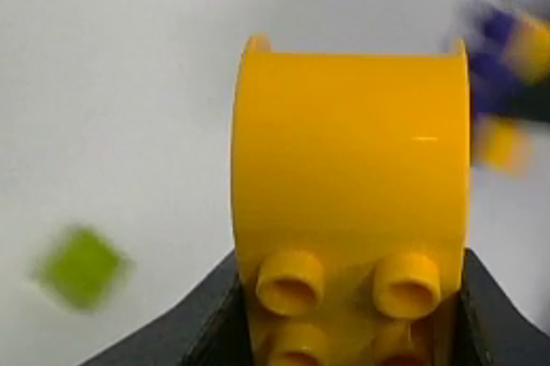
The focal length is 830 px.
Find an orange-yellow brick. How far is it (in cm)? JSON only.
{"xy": [352, 206], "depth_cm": 10.9}
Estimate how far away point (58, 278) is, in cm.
41.3
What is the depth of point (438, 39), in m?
0.716
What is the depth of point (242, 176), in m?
0.108
